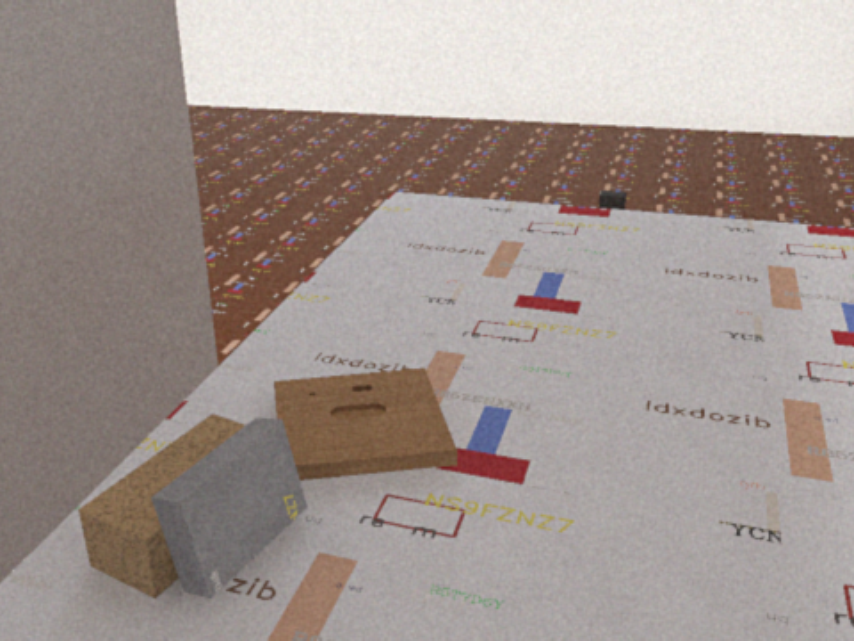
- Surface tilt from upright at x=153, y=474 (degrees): 90 deg
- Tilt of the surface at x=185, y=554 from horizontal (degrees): 89 deg
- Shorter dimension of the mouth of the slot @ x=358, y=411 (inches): 0.8 inches
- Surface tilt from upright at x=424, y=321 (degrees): 90 deg
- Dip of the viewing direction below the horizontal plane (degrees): 26 deg
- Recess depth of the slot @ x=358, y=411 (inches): 0.2 inches
